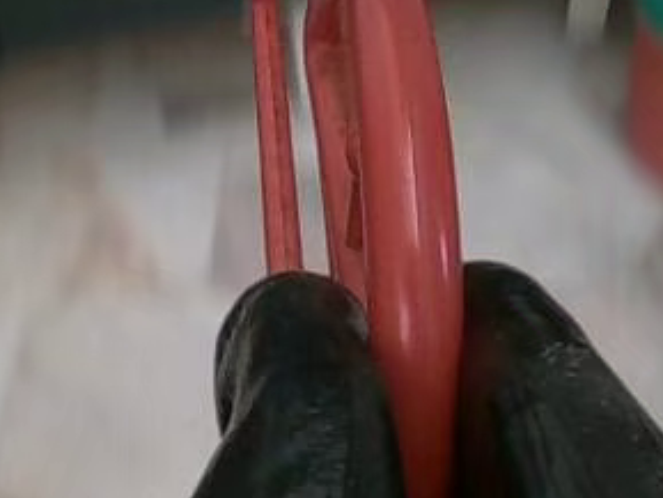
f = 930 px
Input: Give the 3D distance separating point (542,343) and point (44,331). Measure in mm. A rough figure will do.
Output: 1012 mm
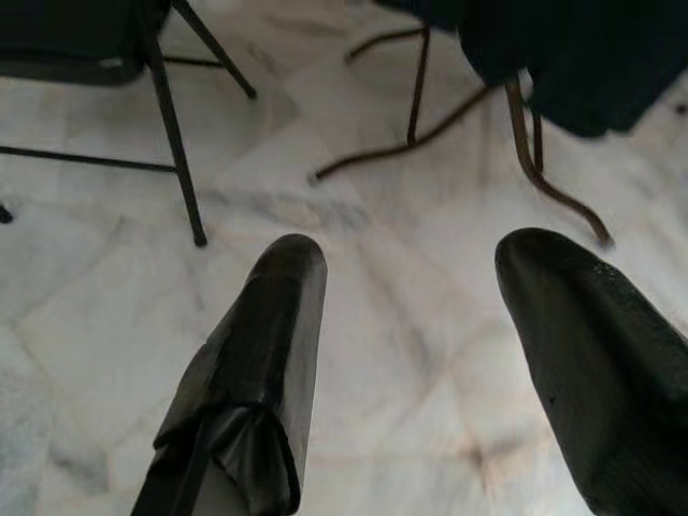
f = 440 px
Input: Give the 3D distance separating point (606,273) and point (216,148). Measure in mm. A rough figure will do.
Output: 1009 mm
